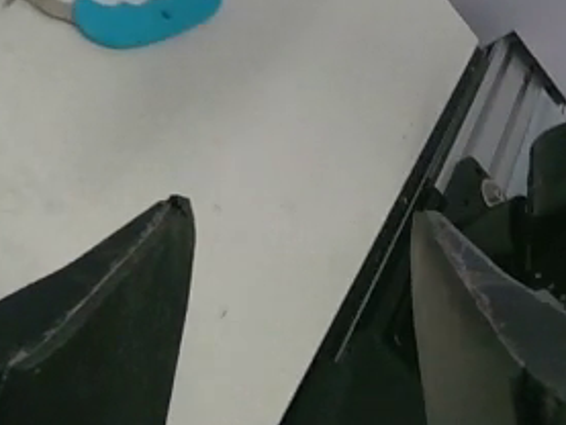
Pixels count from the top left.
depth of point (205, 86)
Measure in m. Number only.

0.459

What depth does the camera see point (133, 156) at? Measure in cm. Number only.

40.8

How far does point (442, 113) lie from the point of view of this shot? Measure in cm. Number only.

62.6

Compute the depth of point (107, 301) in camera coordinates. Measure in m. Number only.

0.102

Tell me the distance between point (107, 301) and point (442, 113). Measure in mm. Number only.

551

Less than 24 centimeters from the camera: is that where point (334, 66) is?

No.

